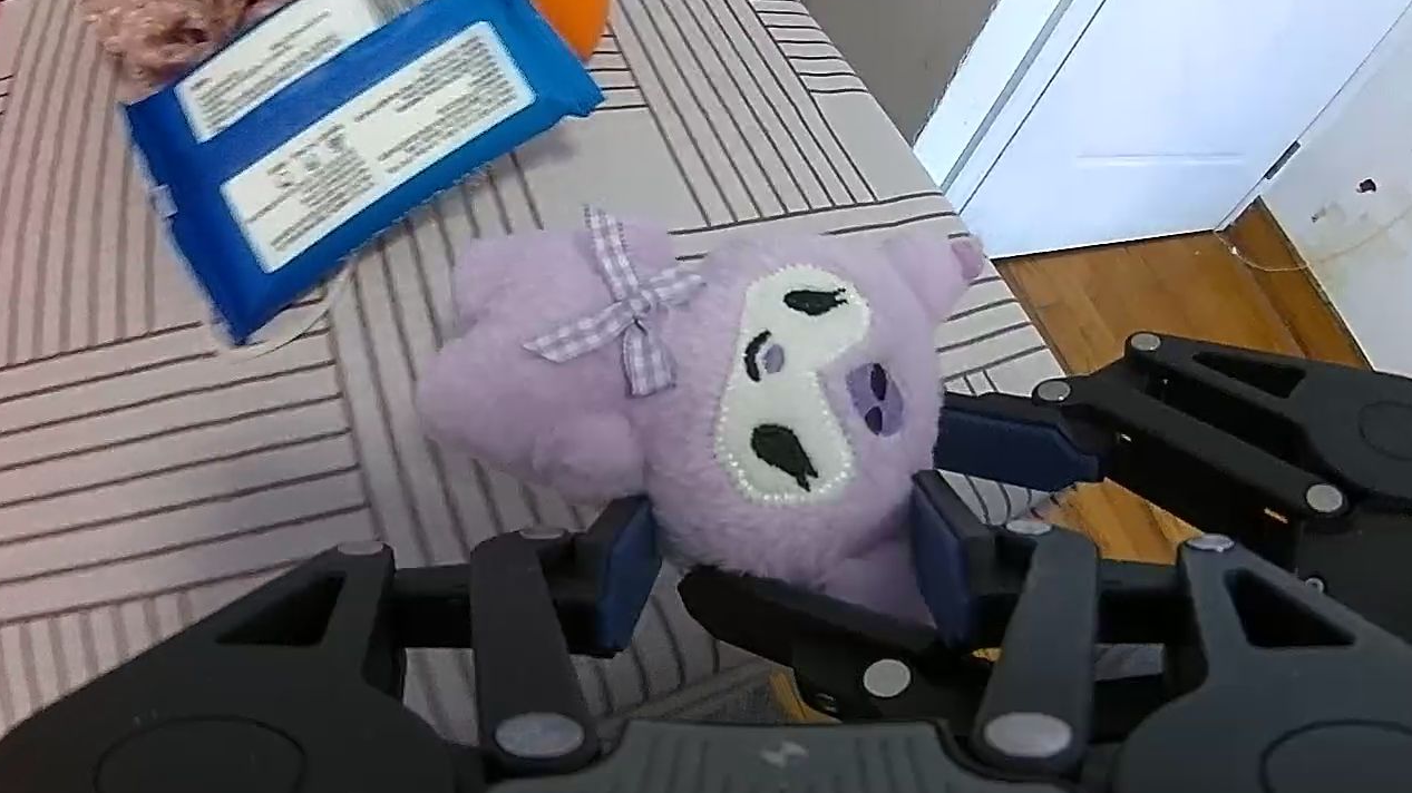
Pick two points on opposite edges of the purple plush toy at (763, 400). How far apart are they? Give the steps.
True size ≈ 9.7 cm
Endpoints: (443, 349), (936, 428)
Size in pixels = √((936 - 443)² + (428 - 349)²) = 499 px
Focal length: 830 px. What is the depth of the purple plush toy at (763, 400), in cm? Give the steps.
Depth = focal length × true size / size in pixels = 830 × 9.7 / 499 = 16.1 cm
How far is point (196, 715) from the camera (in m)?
0.053
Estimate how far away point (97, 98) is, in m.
0.220
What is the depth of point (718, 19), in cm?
35.2
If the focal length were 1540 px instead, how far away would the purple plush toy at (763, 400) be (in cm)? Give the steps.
Depth = focal length × true size / size in pixels = 1540 × 9.7 / 499 = 29.9 cm
